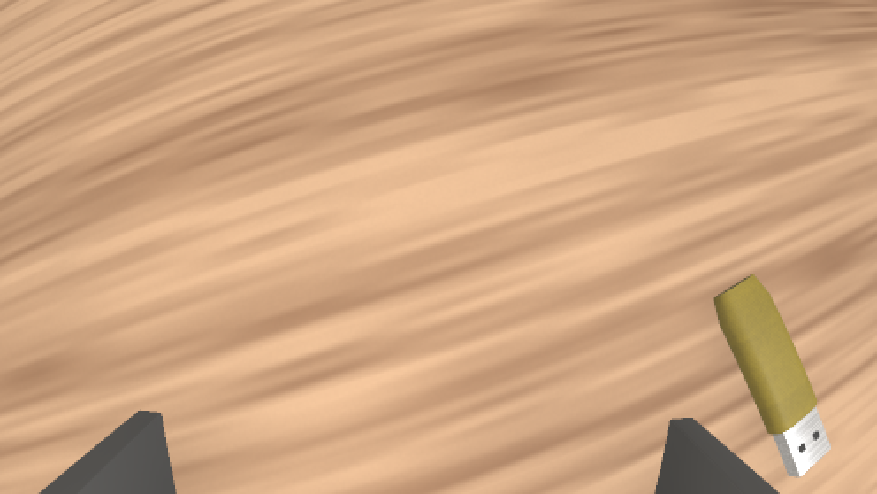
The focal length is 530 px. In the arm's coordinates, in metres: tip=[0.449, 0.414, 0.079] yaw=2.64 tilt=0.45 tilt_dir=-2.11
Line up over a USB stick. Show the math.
USB stick: at (773, 372)
Spot straight below the gripper: (414, 473)
Error right in the image ≈ 0.076 m
Error up in the image ≈ 0.017 m
Image right, in the arm's axes = (cos(yaw), sin(yaw)) = (cos(2.64), sin(2.64)) = (-0.877, 0.481)
Image up, in the arm's axes = (-sin(yaw), cos(yaw)) = (-0.481, -0.877)
Move = error right * image right + error up * image up = 0.076 * (-0.877, 0.481) + 0.017 * (-0.481, -0.877) = (-0.075, 0.022) m
Target = tip + move = (0.449, 0.414) + (-0.075, 0.022) = (0.374, 0.436) m
Length of the move = sqrt((-0.075)^2 + 0.022^2) = 0.078 m
Lined up before moving (within 0.02 m)? 0.078 >= 0.02, so no
